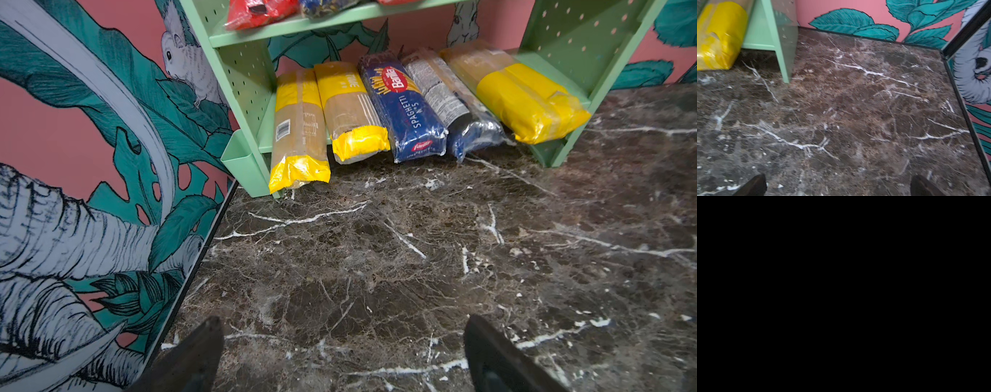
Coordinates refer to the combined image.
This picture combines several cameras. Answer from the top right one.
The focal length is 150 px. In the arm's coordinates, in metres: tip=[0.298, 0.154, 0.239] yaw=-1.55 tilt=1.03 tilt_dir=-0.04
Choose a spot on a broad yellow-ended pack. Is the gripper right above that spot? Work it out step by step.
Broad yellow-ended pack: at (717, 35)
Going straight down, the gripper lands at: (825, 192)
Offset right in the picture: about -0.184 m
Offset up in the picture: about 0.198 m
Picture right, in the arm's axes = (cos(yaw), sin(yaw)) = (cos(-1.55), sin(-1.55)) = (0.021, -1.000)
Picture up, in the arm's axes = (-sin(yaw), cos(yaw)) = (1.000, 0.021)
Move = offset right * picture right + offset up * picture up = -0.184 * (0.021, -1.000) + 0.198 * (1.000, 0.021) = (0.194, 0.188) m
Goal = tip + move = (0.298, 0.154) + (0.194, 0.188) = (0.492, 0.342) m
Length of the move = sqrt(0.194^2 + 0.188^2) = 0.270 m
Lined up (within 0.02 m)? 0.270 >= 0.02, so no
